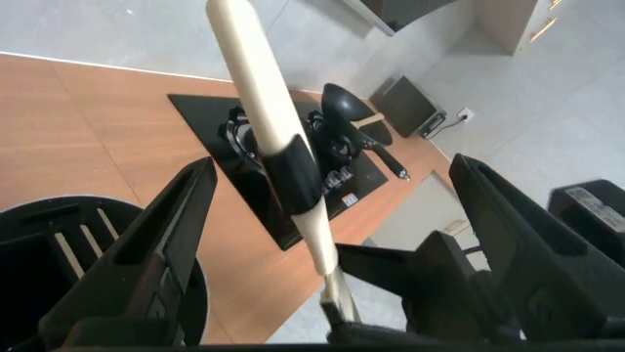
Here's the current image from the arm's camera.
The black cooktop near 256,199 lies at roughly 23.6 inches from the camera.
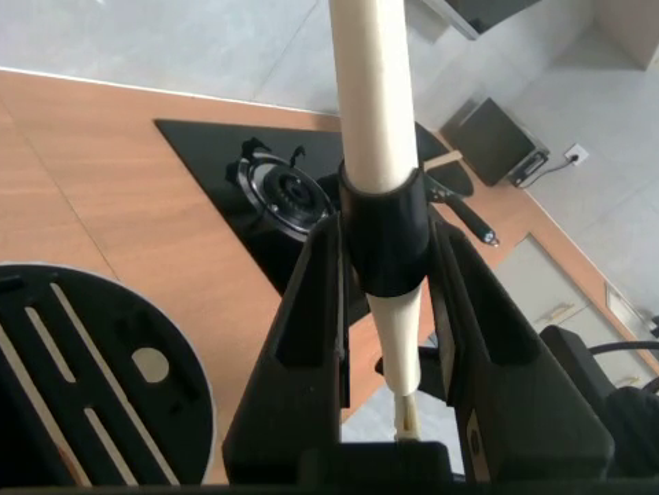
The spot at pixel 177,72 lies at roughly 27.1 inches from the camera.
